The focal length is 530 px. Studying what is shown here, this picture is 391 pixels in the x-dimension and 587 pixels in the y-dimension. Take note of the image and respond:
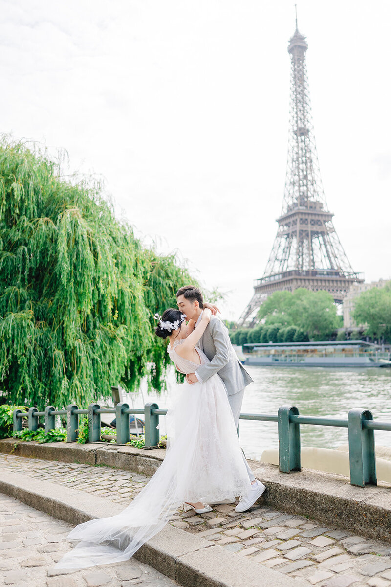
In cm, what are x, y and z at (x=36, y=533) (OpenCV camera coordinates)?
(-126, 190, 417)

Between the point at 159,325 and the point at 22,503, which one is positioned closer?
the point at 159,325

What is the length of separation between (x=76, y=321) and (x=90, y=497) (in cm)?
583

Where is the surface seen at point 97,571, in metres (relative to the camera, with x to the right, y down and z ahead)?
(-0.61, 1.73, 3.28)

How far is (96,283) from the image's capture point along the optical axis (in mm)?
10406

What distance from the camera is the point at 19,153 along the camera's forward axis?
11.1 metres

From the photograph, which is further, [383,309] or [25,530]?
[383,309]

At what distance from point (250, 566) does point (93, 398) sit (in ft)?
26.6

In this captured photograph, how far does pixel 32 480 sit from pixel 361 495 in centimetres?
382

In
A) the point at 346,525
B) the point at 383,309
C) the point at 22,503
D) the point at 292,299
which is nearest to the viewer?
the point at 346,525

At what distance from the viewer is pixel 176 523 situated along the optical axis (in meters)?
3.79

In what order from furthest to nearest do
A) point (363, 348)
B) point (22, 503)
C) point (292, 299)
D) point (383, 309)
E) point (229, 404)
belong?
point (292, 299)
point (383, 309)
point (363, 348)
point (22, 503)
point (229, 404)

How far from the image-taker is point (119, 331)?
10.9 meters

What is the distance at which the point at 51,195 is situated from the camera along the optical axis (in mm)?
10930

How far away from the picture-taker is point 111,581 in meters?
3.12

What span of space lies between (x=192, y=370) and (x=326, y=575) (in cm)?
161

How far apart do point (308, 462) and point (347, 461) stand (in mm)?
791

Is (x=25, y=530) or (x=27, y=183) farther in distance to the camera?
(x=27, y=183)

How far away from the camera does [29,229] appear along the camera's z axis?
10.3 meters

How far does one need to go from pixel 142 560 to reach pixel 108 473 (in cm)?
253

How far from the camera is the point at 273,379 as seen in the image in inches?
1545

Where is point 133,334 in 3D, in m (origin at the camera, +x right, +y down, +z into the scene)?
(-1.39, 0.91, 11.71)

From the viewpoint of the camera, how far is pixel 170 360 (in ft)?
45.4
